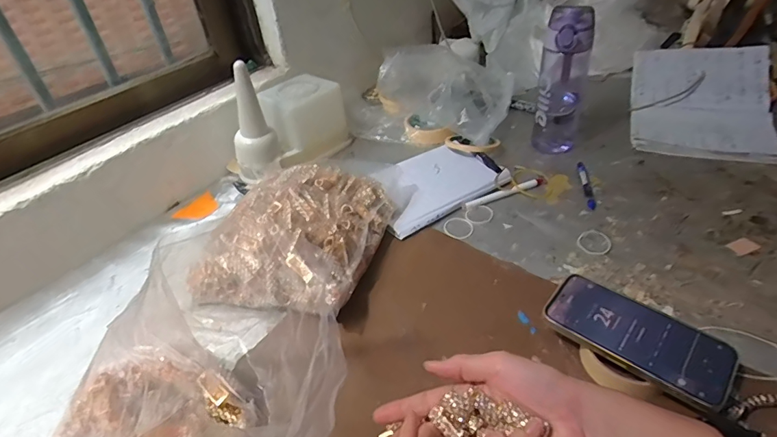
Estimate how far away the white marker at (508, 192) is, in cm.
66.3
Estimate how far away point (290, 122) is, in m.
0.70
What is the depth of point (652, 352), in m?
0.42
